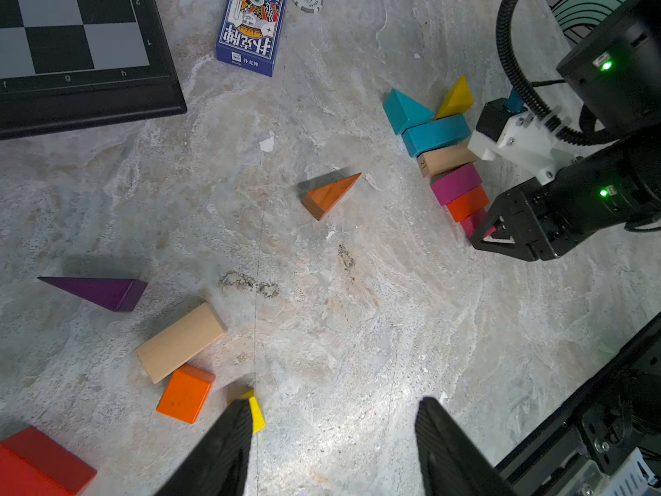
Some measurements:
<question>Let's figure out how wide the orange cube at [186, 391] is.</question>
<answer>0.029 meters</answer>
